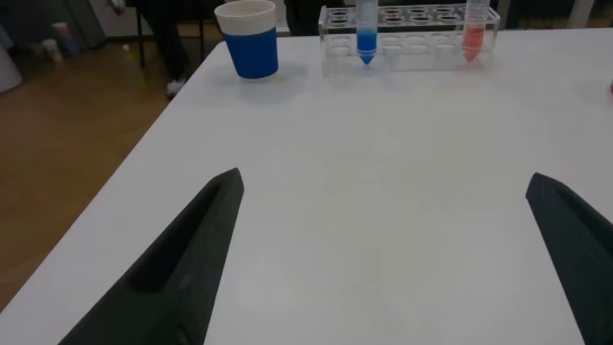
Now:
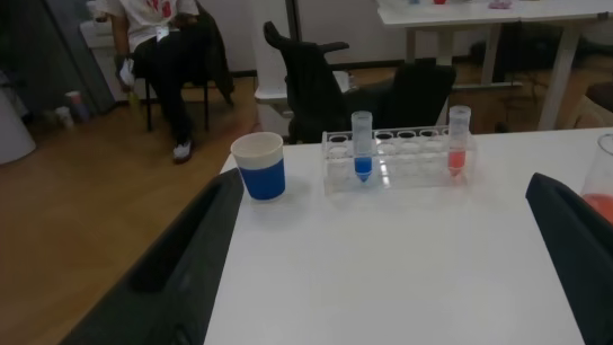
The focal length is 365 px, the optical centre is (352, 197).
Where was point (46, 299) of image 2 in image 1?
[37, 225]
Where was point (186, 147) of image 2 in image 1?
[180, 82]
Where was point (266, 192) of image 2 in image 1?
[256, 69]
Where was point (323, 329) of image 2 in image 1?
[316, 192]
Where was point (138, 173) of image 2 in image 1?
[130, 108]
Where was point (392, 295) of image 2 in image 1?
[396, 163]
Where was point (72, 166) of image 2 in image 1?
[62, 99]
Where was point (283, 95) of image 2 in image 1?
[283, 29]
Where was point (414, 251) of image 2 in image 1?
[422, 126]
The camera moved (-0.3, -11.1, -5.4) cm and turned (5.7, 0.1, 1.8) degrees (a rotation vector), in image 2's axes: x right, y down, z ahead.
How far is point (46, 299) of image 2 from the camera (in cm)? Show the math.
In image 1: (37, 225)
Lens distortion: small
With the camera's turn undone = (37, 225) rotated by (-5.7, -0.1, -1.8) degrees = (33, 272)
Parallax in y = 272 - 299 = -27 px
Pixels from centre = 272 - 197 = 75 px
Depth = (focal length * move down - pixels from centre * move ahead) / parallax = (365 * (-11.1) - 75 * (-5.4)) / (-27) = (-4051.5 - (-405)) / (-27) = -3646.5 / (-27) = 135.1 cm
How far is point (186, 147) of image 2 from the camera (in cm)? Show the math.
In image 1: (180, 82)
Lens distortion: small
With the camera's turn undone = (180, 82) rotated by (-5.7, -0.1, -1.8) degrees = (181, 126)
Parallax in y = 126 - 147 = -21 px
Pixels from centre = 126 - 197 = -71 px
Depth = (focal length * move down - pixels from centre * move ahead) / parallax = (365 * (-11.1) - (-71) * (-5.4)) / (-21) = (-4051.5 - 383.4) / (-21) = -4434.9 / (-21) = 211.2 cm
